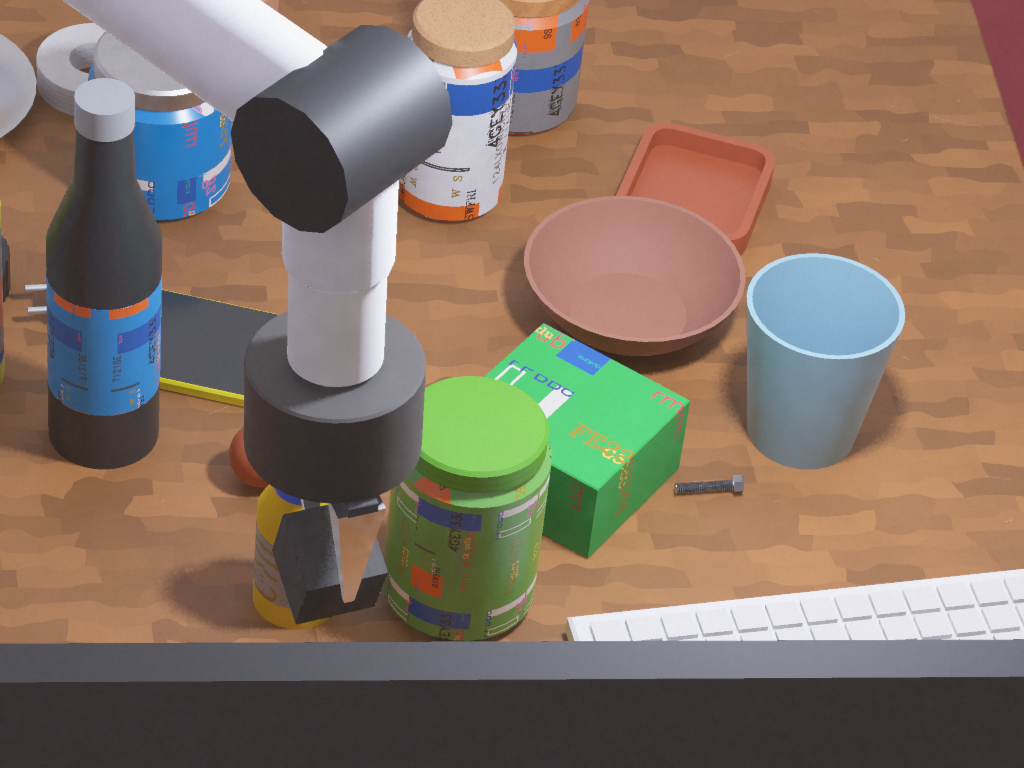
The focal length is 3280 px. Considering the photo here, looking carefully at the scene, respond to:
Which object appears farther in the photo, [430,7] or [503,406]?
[430,7]

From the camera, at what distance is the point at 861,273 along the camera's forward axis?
71.11 inches

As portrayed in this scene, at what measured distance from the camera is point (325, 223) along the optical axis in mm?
1359

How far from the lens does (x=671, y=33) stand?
2109 millimetres

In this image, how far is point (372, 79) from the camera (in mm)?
1354

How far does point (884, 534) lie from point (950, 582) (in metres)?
0.06

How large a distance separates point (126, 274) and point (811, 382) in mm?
372

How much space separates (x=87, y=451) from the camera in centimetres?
176.4

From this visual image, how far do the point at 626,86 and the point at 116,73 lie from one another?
13.95 inches

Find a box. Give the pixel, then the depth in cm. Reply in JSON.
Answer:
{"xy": [596, 434], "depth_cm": 174.9}

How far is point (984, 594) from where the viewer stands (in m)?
1.74

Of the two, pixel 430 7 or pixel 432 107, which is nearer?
pixel 432 107

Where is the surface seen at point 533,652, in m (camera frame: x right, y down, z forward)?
(0.008, 0.105, 1.280)

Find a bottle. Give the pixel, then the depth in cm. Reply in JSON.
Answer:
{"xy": [104, 293], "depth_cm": 168.7}

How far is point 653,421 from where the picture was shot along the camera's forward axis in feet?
5.78

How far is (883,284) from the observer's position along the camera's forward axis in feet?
5.90

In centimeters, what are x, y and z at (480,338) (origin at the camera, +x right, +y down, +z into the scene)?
(-1.8, -2.6, 187.7)

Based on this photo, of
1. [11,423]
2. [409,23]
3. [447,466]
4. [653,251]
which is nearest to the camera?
[447,466]

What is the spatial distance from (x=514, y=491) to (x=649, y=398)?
0.16m
